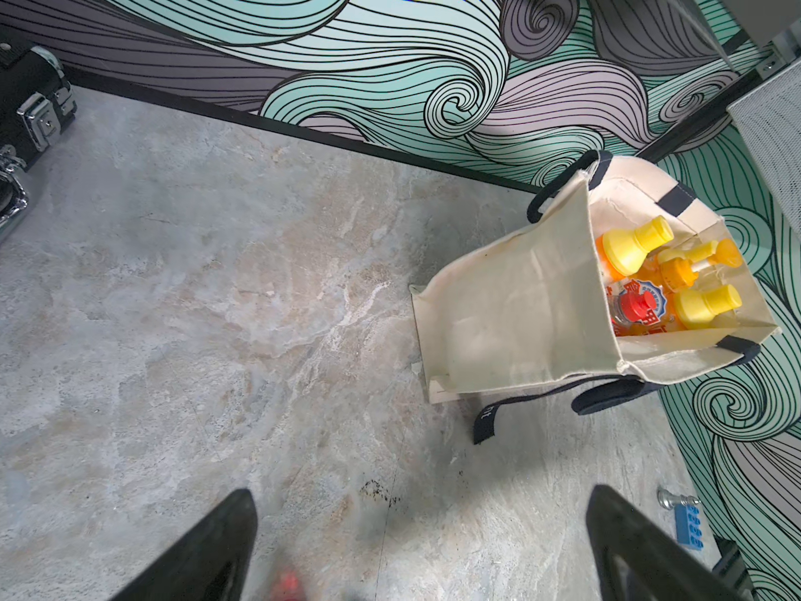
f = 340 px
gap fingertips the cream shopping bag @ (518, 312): 0.232m.
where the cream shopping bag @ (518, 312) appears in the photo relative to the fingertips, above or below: Above.
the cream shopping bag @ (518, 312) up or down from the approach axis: Down.
